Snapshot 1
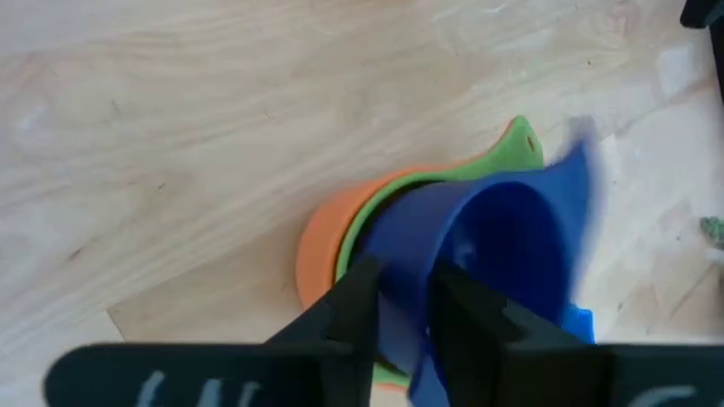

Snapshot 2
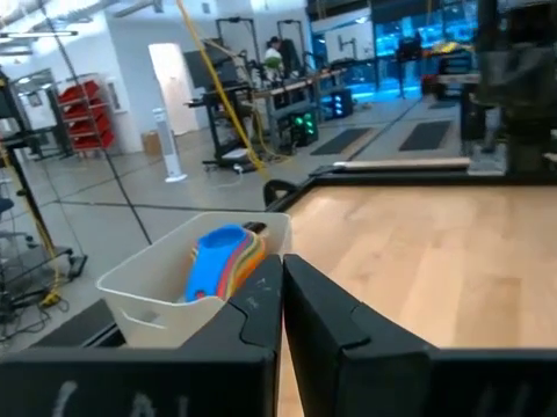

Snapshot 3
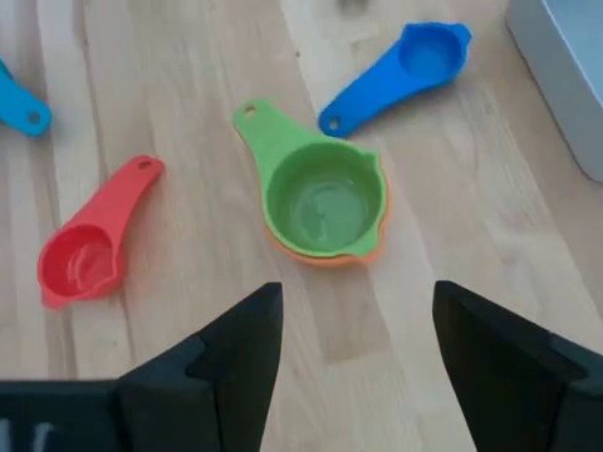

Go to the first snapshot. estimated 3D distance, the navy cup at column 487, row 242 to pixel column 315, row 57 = 12 centimeters.
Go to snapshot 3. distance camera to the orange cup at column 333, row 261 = 26 centimeters.
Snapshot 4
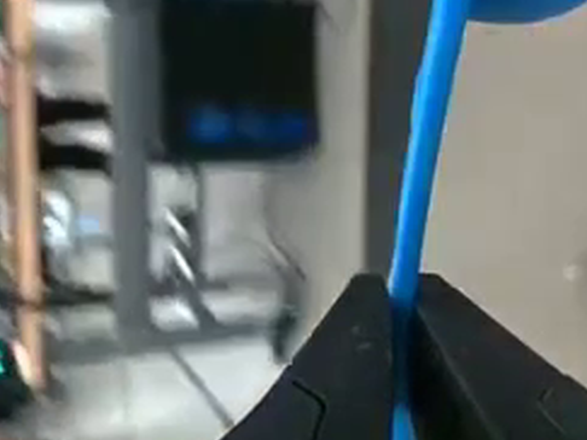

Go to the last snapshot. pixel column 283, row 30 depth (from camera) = 215 centimeters.
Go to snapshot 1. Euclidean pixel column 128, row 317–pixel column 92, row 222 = 4 centimeters.
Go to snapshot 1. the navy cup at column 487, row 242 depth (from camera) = 14 centimeters.
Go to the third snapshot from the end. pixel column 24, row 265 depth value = 250 centimeters.
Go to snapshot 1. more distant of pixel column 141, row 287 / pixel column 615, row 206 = Pixel column 615, row 206.
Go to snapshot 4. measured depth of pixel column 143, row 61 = 216 centimeters.
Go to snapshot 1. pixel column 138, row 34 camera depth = 14 centimeters.
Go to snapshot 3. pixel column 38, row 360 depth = 32 centimeters.
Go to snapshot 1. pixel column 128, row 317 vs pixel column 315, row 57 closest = Pixel column 128, row 317.
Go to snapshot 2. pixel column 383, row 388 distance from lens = 5 centimeters.
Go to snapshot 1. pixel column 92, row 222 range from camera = 13 centimeters.
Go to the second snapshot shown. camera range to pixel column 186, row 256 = 46 centimeters.
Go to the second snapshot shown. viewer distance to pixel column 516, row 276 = 40 centimeters.
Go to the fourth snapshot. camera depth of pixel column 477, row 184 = 20 centimeters.
